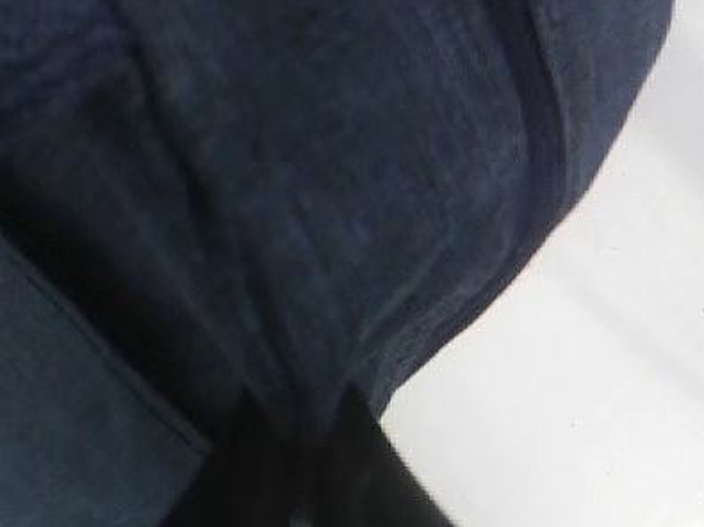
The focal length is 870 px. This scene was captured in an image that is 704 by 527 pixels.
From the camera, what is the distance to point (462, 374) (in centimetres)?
28.7

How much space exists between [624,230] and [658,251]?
0.016 metres

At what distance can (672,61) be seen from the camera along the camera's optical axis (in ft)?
1.288

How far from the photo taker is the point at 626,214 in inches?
13.62

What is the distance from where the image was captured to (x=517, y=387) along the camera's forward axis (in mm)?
294

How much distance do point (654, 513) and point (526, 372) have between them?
6.1cm

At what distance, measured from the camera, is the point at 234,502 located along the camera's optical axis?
0.286 ft

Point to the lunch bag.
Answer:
(303, 88)

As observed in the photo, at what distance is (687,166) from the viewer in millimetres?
371

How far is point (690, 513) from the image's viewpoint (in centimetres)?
30.9

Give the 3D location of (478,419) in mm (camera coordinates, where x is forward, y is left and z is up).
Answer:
(283, -39, -49)

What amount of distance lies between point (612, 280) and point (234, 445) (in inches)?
10.07

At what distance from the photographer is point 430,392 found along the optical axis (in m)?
0.279

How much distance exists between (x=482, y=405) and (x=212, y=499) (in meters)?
0.207

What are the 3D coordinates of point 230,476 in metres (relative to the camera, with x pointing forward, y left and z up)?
(0.092, 0.013, -0.022)
